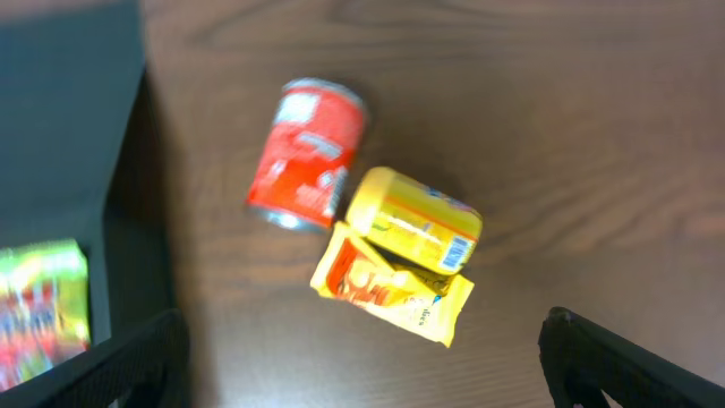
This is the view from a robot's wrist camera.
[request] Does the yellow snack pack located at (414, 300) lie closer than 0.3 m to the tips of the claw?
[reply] yep
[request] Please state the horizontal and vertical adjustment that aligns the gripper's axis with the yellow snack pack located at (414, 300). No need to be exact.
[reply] right 2 in, down 4 in
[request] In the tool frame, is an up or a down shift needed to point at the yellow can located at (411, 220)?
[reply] down
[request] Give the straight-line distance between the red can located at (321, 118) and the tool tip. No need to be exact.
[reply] about 8 in
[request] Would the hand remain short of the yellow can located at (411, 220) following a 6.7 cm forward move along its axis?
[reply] yep
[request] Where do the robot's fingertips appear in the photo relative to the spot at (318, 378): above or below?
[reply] above
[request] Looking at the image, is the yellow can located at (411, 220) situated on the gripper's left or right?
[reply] right
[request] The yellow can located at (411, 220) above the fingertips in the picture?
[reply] yep
